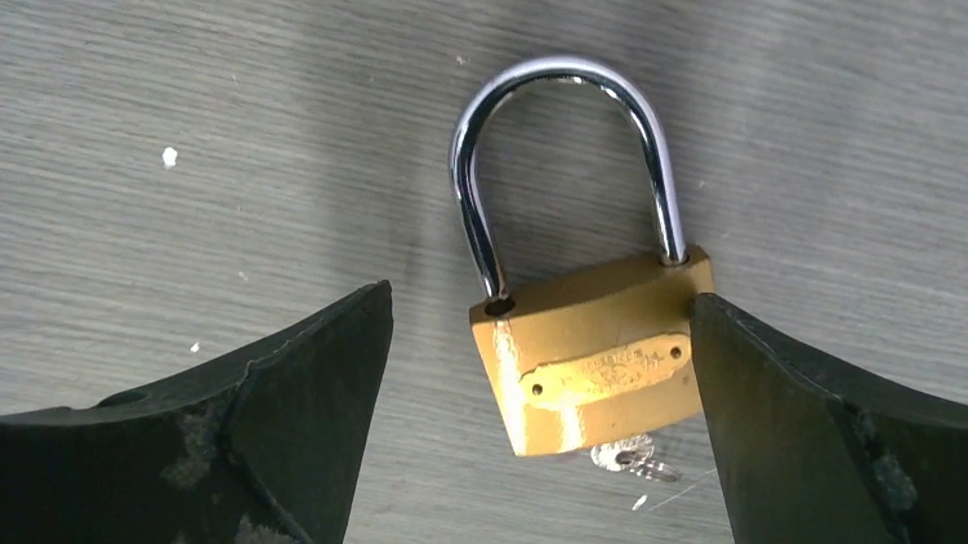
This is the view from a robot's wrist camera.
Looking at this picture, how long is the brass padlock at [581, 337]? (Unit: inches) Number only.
4.2

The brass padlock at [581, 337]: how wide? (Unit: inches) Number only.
2.2

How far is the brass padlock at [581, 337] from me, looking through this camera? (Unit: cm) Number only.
15.0

